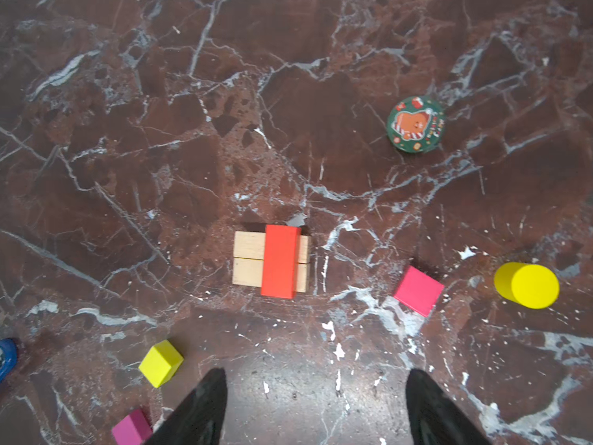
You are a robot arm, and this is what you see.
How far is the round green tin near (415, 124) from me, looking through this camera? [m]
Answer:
around 0.236 m
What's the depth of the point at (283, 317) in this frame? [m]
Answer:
around 0.266 m
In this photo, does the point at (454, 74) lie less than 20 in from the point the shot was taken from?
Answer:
yes
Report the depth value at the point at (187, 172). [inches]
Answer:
around 12.2 in
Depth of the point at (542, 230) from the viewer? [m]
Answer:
around 0.209 m
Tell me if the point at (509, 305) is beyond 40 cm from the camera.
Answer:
no
